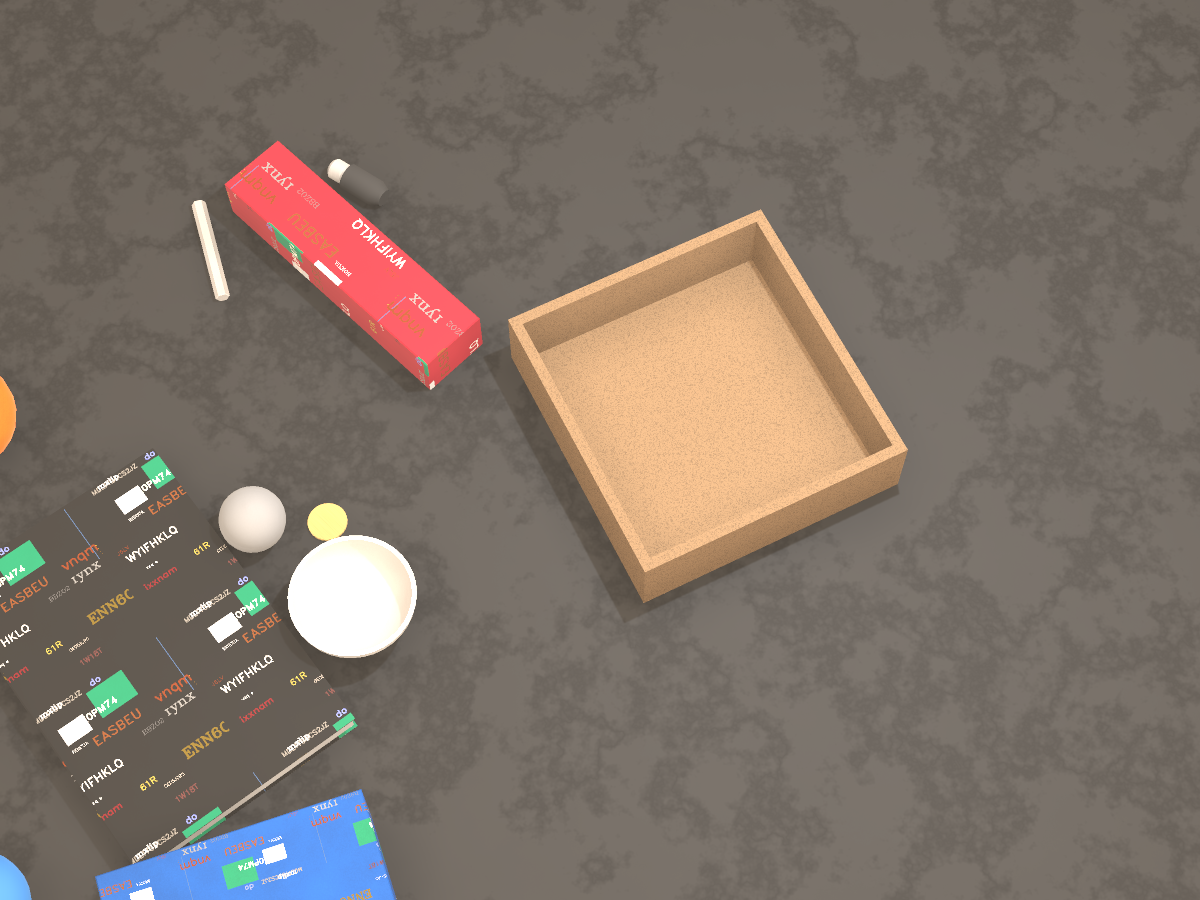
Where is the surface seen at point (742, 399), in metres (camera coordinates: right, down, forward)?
(0.095, -0.034, 1.449)

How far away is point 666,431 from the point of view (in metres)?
1.440

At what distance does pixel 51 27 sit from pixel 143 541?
42.5 centimetres

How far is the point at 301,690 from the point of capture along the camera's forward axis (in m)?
1.352

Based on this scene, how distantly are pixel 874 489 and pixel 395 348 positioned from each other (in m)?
0.331

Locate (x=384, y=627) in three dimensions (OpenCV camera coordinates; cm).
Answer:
(-13.7, 11.3, 138.1)

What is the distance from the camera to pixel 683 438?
143.8 centimetres

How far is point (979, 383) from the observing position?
57.36 inches

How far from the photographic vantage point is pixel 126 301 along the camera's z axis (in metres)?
1.486

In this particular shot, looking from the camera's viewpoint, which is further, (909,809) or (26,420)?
(26,420)

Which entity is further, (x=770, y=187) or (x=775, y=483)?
(x=770, y=187)

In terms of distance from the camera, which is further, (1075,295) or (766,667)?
(1075,295)

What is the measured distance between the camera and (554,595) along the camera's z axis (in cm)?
139.5

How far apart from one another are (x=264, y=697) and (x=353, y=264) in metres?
0.300

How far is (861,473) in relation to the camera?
1375 millimetres

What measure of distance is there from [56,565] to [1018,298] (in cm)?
66.5

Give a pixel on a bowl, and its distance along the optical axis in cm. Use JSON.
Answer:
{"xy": [352, 596], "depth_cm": 139.1}

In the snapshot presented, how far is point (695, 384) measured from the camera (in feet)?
4.771
